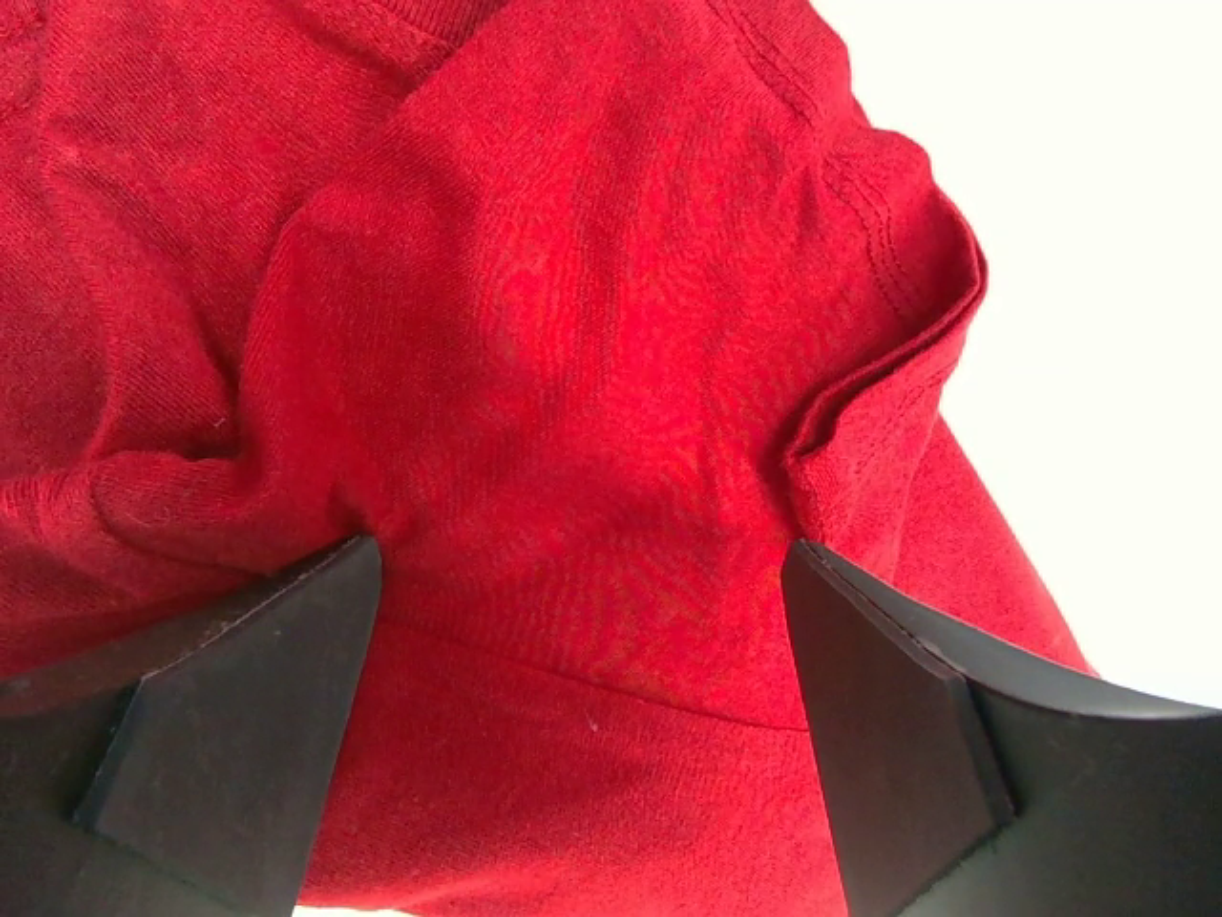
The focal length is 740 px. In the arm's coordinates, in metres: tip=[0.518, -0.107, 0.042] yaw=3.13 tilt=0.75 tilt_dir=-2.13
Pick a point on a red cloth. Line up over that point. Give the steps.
Red cloth: pixel (566, 297)
Spot straight below the gripper: (571, 549)
Gap right in the picture ≈ 0.000 m
Gap up in the picture ≈ 0.050 m
Picture right, in the arm's axes = (cos(yaw), sin(yaw)) = (cos(3.13), sin(3.13)) = (-1.000, 0.012)
Picture up, in the arm's axes = (-sin(yaw), cos(yaw)) = (-0.012, -1.000)
Move = gap right × picture right + gap up × picture up = 0.000 × (-1.000, 0.012) + 0.050 × (-0.012, -1.000) = (-0.001, -0.050) m
Goal = tip + move = (0.518, -0.107) + (-0.001, -0.050) = (0.517, -0.157) m
Distance to move = √((-0.001)² + (-0.050)²) = 0.050 m
Lined up to begin with (within 0.02 m)? 0.050 ≥ 0.02, so no
